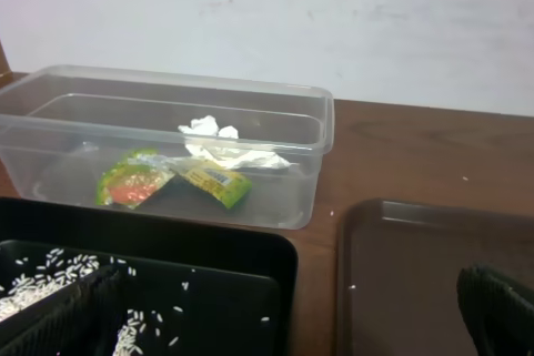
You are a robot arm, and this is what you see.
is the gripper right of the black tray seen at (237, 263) Yep
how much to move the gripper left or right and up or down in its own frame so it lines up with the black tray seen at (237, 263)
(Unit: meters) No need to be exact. 0.04 m to the left and 0.13 m down
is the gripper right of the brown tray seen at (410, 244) Nope
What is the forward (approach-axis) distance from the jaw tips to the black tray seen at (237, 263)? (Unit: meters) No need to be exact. 0.15 m
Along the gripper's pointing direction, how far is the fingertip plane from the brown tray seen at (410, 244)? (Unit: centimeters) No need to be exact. 19 cm
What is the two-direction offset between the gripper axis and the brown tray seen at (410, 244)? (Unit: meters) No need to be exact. 0.11 m to the right and 0.15 m down
